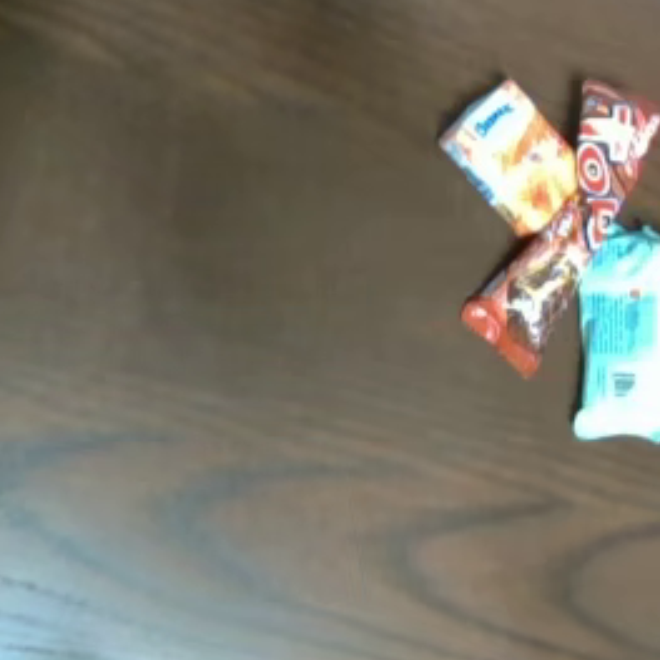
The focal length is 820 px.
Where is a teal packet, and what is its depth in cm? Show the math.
Location: (651, 397)
Opposite edges: (653, 232), (653, 440)
Span in pixels = 440 - 232 = 208 px
Real span ≈ 11.4 cm
Distance = focal length × real span / span in pixels = 820 × 11.4 / 208 = 44.9 cm
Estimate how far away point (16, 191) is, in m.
0.406
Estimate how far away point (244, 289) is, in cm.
42.4
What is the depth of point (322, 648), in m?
0.401
